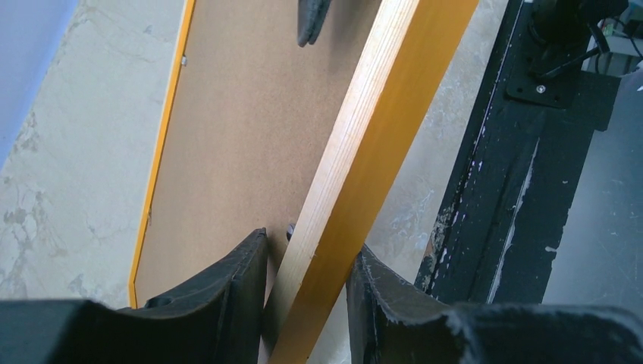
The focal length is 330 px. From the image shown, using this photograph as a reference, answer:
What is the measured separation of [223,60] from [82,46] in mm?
518

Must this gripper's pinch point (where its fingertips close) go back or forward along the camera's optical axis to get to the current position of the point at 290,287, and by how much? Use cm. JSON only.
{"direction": "back", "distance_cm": 4.1}

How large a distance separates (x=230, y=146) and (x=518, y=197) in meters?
0.330

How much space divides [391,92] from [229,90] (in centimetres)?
14.5

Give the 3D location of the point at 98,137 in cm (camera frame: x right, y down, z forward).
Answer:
(-36.7, -7.6, 52.0)

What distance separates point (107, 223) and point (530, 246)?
0.574 meters

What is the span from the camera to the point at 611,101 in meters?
0.361

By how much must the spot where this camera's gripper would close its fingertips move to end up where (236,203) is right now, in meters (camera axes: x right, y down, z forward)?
(-0.039, -0.014, 0.023)

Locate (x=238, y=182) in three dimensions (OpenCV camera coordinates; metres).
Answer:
(-0.047, -0.001, 0.173)

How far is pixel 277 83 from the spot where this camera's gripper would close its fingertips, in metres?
0.073

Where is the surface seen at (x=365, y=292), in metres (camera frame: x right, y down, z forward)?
(0.010, 0.027, 0.081)

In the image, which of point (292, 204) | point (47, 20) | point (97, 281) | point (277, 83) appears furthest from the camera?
point (47, 20)

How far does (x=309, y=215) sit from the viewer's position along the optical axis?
10.2 centimetres

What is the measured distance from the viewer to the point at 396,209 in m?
0.397

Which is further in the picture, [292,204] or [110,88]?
[110,88]

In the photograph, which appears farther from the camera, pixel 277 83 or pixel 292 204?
pixel 277 83

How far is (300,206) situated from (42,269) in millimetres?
588

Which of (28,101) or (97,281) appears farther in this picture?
(28,101)

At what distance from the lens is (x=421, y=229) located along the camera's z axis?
0.387 meters

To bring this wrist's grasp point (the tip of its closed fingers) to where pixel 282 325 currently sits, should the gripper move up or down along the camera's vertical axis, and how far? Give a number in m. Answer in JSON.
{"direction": "down", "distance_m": 0.023}

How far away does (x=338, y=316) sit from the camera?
0.392 m

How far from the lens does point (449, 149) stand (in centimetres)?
39.4

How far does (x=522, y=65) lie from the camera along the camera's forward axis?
1.270 feet

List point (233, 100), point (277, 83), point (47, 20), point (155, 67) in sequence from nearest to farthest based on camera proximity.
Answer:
point (277, 83) → point (233, 100) → point (155, 67) → point (47, 20)

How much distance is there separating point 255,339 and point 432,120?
0.360m

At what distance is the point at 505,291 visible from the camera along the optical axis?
0.355 m

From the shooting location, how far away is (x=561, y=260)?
348mm
